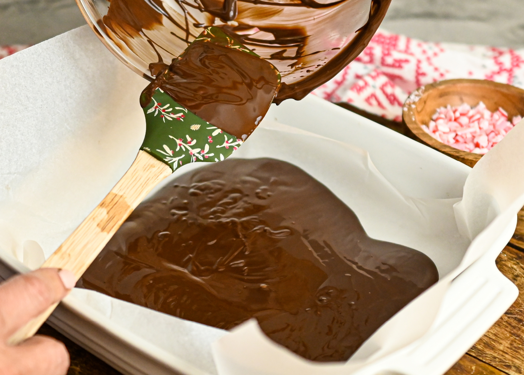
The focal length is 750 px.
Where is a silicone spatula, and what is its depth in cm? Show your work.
Position in the image: (171, 142)
Edge pixels: (9, 342), (250, 51)
Size in pixels = sqrt((250 - 9)^2 + (342 - 51)^2) = 378 px
True size: about 22.0 cm
Depth = focal length * true size / size in pixels = 750 * 22.0 / 378 = 43.7 cm
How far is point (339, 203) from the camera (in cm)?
49.0
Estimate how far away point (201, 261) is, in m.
0.443
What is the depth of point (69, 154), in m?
0.487
